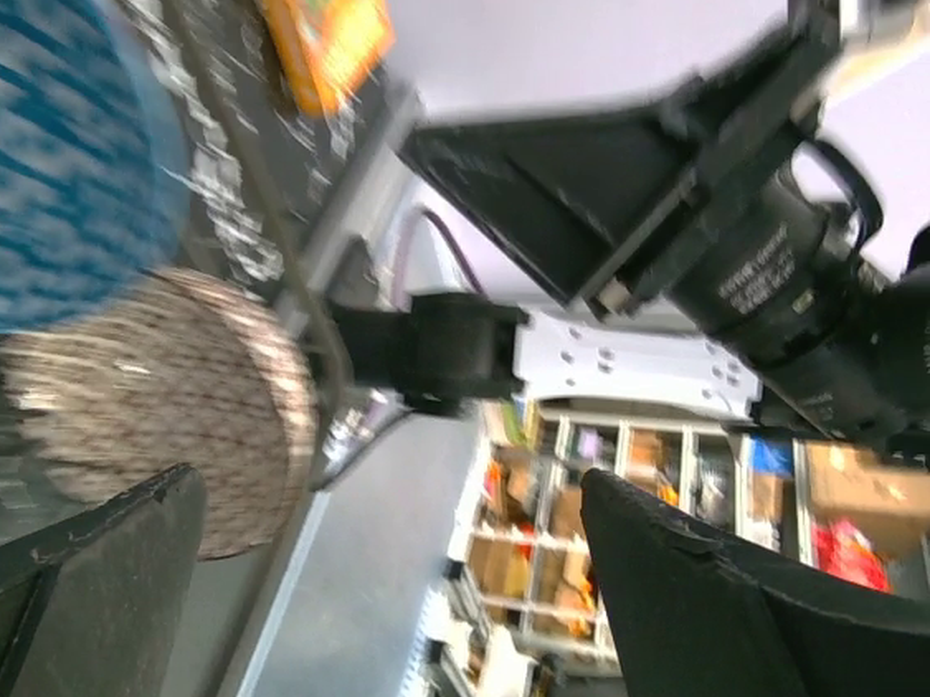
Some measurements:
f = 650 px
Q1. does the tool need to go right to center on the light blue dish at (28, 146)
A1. no

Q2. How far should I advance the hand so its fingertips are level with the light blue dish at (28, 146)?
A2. Along where the gripper points, the separation between its tips and the light blue dish at (28, 146) is 8.7 centimetres.

